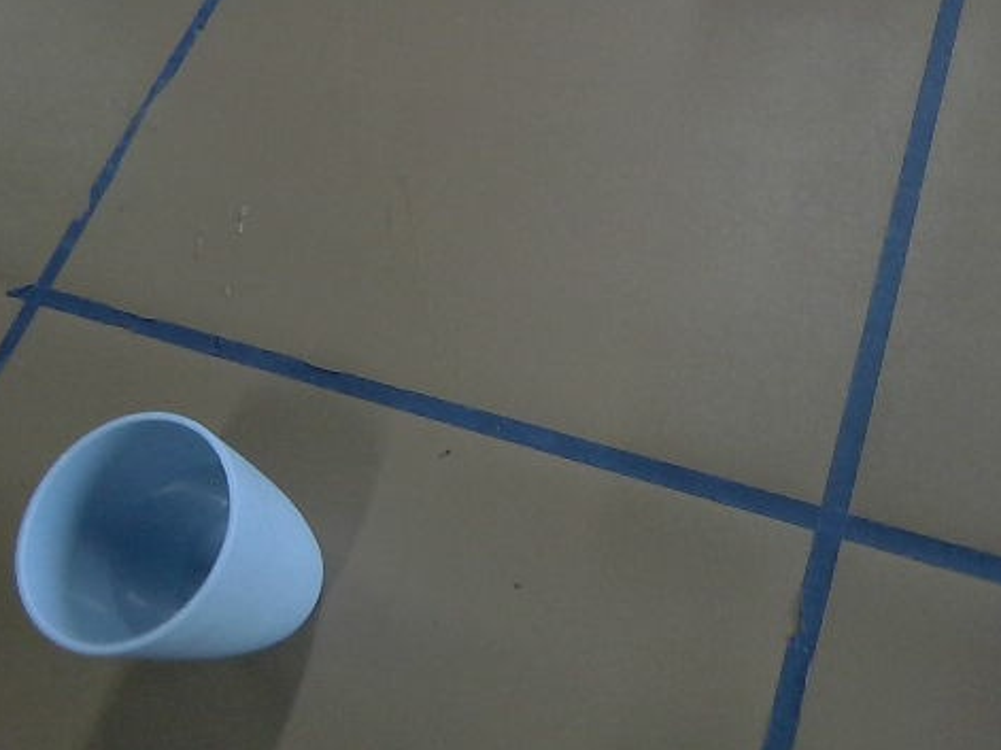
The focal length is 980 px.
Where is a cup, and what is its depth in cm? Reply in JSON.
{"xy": [160, 547], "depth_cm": 39.6}
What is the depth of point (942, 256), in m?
0.417
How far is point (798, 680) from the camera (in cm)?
35.6
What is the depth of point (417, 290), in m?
0.460
